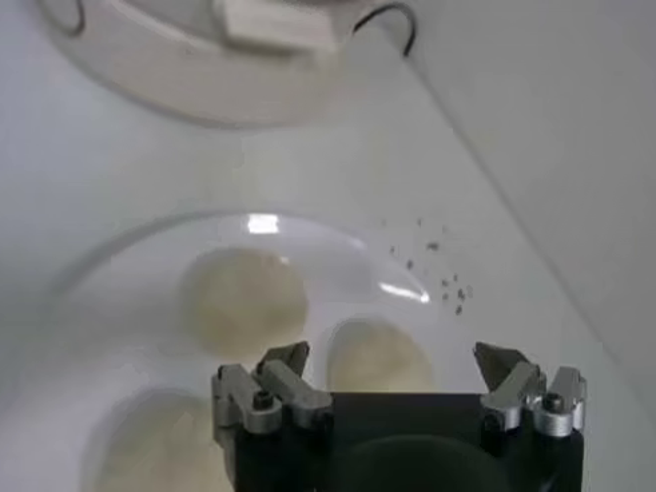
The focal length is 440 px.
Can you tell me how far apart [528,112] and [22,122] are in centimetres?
48.1

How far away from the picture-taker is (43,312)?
0.288m

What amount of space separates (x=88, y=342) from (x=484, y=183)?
0.447 meters

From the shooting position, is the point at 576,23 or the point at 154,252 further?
the point at 576,23

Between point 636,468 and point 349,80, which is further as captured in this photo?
point 349,80

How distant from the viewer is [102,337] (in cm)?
28.0

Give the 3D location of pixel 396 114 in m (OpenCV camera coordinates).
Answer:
(0.085, -0.163, 0.544)

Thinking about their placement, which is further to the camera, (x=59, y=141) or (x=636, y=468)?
(x=636, y=468)

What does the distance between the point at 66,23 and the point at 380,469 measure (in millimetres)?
409

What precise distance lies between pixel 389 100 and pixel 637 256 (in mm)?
333

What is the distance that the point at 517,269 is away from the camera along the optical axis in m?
0.477

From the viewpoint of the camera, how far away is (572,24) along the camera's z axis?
1.410 ft

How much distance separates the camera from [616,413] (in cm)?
41.9

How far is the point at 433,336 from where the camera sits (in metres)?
0.385

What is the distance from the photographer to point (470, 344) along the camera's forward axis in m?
0.398

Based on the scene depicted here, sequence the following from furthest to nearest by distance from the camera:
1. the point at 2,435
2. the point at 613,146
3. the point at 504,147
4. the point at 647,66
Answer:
1. the point at 504,147
2. the point at 613,146
3. the point at 647,66
4. the point at 2,435

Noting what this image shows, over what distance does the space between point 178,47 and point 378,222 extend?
8.82 inches

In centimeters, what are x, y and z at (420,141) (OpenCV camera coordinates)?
(11.3, -12.7, 53.2)

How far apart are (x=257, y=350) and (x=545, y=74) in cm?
41.5

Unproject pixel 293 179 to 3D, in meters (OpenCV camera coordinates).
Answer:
(-0.031, -0.062, 0.422)

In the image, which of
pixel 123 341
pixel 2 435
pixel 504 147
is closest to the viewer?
pixel 2 435

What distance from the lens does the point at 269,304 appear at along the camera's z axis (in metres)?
0.338

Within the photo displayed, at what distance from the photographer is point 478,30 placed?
0.522m
